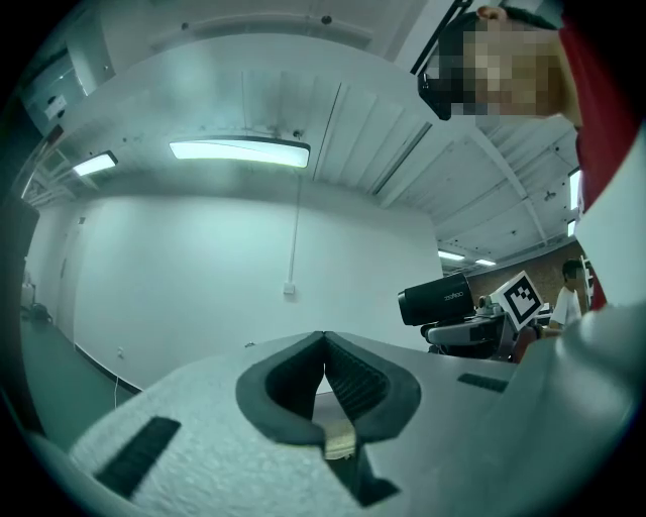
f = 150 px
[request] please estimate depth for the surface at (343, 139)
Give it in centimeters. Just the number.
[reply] 124
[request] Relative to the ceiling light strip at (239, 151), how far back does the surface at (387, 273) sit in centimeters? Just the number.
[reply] 61
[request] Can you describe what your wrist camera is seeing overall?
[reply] I see a room with a pale wall and a ceiling of exposed panels and beams, viewed through a wide fisheye lens. Dark gripper fingers are in front of me over a pale surface. A person in a red top is close by at the upper right, and some equipment sits further back on the right.
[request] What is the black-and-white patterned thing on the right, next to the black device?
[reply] It's a square marker with a blocky black-and-white pattern, on a white face.
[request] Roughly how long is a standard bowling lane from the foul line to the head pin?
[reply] It's 60 feet, or about 18.3 metres.
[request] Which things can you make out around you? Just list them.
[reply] Gripper fingers, ceiling lights, wall, people, black device, patterned marker
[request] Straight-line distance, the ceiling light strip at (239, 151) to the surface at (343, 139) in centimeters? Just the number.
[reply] 94
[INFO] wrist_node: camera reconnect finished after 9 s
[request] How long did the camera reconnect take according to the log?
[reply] 9 s
